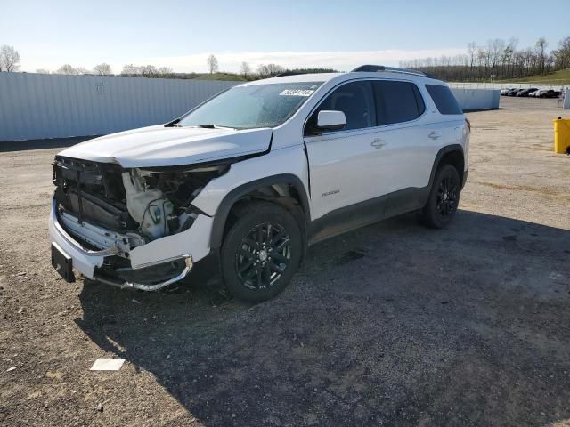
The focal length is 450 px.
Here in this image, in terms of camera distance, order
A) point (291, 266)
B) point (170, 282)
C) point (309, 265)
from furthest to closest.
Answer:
point (309, 265)
point (291, 266)
point (170, 282)

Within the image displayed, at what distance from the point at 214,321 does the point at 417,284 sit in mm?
1955

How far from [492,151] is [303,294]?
1253 centimetres

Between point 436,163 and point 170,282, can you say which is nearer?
point 170,282

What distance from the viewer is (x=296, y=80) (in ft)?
15.4

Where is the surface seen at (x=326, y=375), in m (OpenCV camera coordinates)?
(0.26, 1.04, 2.91)

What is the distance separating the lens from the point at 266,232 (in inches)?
147

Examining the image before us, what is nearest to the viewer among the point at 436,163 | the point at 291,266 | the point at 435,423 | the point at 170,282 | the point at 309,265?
the point at 435,423

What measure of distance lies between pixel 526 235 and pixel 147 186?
482cm

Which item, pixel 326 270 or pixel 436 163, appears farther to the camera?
pixel 436 163

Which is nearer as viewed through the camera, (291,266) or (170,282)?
(170,282)

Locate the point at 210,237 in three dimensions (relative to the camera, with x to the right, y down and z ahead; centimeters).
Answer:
(-54, 17, 333)

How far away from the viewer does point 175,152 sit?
326 cm

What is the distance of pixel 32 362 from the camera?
3049 millimetres

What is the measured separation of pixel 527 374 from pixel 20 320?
3711 millimetres

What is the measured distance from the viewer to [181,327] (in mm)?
3484

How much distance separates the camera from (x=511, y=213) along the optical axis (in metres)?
6.98

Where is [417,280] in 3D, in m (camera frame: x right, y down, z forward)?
(1.27, 0.65, 4.38)

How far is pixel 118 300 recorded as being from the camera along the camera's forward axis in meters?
3.91

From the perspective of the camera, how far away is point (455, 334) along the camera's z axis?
11.1ft

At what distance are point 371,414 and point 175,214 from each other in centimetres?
189

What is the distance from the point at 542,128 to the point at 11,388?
84.9 ft

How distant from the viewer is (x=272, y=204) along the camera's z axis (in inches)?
148
